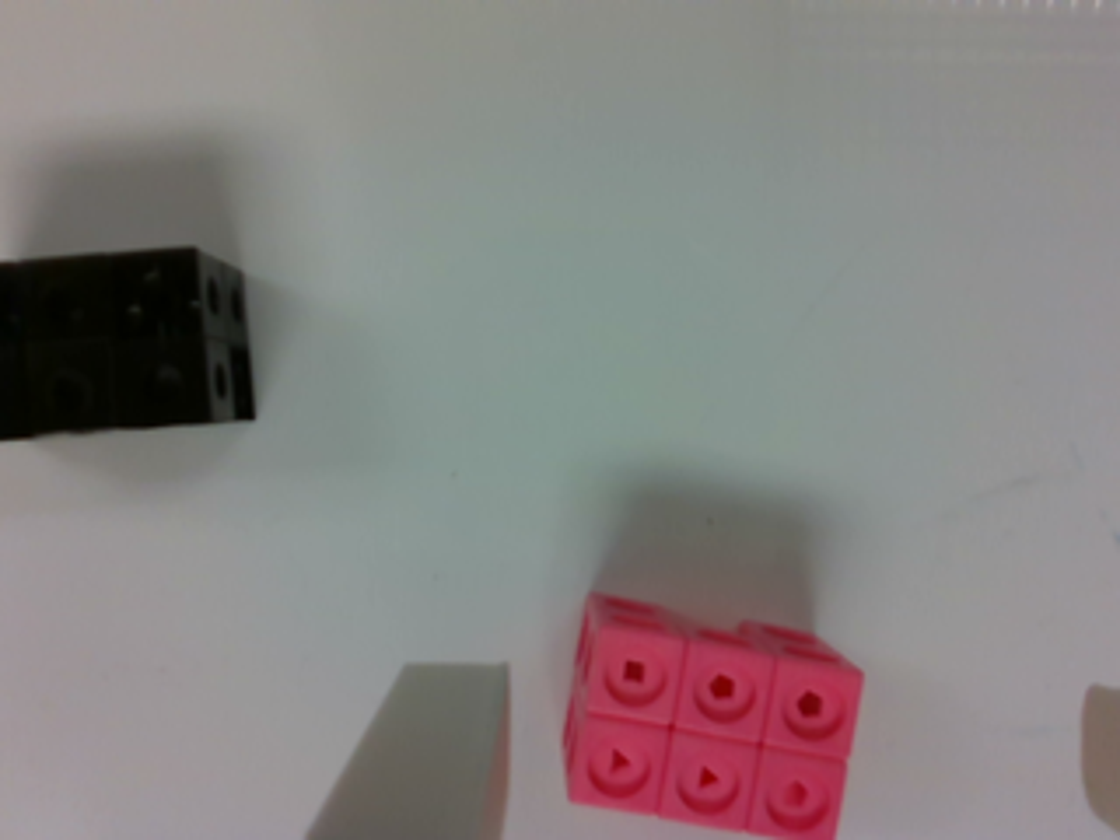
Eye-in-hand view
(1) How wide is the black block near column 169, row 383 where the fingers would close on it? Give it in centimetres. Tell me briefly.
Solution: Something like 1.8 cm.
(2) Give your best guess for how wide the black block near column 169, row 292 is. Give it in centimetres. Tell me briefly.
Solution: Looks like 2.5 cm.
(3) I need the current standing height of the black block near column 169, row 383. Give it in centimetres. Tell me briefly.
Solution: I'd say 3.5 cm.
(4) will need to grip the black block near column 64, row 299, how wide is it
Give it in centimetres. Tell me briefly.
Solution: About 1.8 cm.
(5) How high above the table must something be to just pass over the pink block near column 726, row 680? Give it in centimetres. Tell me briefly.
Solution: It reaches 4.0 cm.
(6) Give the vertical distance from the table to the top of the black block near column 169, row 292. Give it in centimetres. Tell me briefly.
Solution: It reaches 3.6 cm.
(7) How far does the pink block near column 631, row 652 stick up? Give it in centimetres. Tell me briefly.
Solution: Its top is 3.9 cm up.
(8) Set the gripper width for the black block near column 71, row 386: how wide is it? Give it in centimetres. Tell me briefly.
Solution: Around 1.8 cm across.
